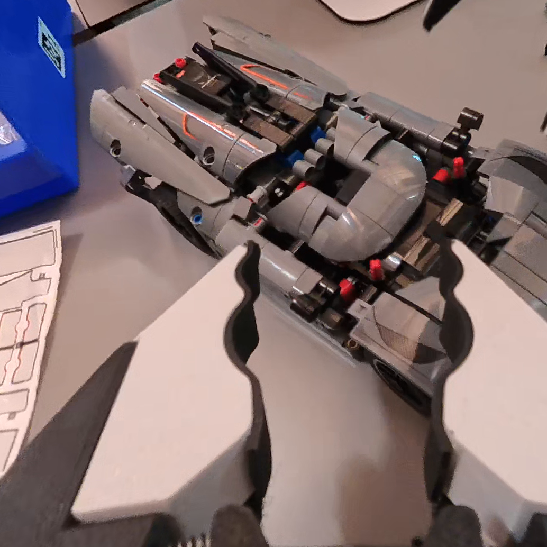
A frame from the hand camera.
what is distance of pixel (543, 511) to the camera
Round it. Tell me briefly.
Seen from the camera, pixel (543, 511) lies at a depth of 5 cm.
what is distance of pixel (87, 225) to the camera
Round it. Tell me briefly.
Seen from the camera, pixel (87, 225) lies at a depth of 32 cm.
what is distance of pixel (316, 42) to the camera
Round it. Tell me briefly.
Seen from the camera, pixel (316, 42) lies at a depth of 35 cm.
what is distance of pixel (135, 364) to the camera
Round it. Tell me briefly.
Seen from the camera, pixel (135, 364) lies at a depth of 9 cm.
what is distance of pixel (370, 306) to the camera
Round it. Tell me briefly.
Seen from the camera, pixel (370, 306) lies at a depth of 17 cm.
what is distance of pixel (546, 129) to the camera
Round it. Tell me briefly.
Seen from the camera, pixel (546, 129) lies at a depth of 13 cm.
